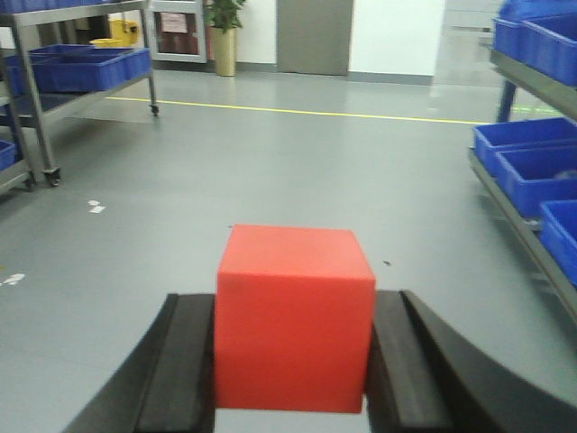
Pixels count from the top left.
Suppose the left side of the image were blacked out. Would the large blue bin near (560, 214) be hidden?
No
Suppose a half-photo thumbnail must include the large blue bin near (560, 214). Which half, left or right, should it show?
Right
